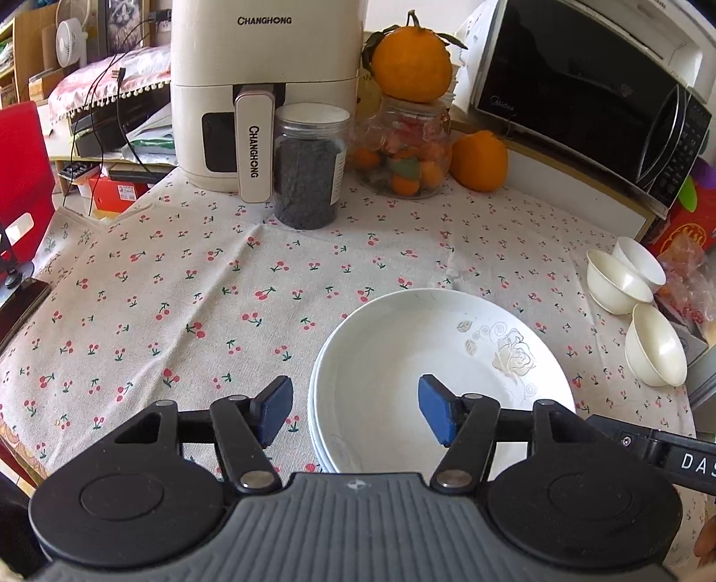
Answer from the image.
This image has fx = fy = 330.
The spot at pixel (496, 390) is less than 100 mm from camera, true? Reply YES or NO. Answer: NO
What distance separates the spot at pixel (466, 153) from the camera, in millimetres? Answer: Its depth is about 437 mm.
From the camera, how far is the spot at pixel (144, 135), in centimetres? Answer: Looks like 60.2 cm.
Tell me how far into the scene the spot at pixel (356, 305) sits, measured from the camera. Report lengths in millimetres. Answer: The depth is 279 mm.
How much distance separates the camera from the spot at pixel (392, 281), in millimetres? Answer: Approximately 304 mm.
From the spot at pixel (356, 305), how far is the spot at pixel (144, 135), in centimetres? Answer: Roughly 72.1 cm.
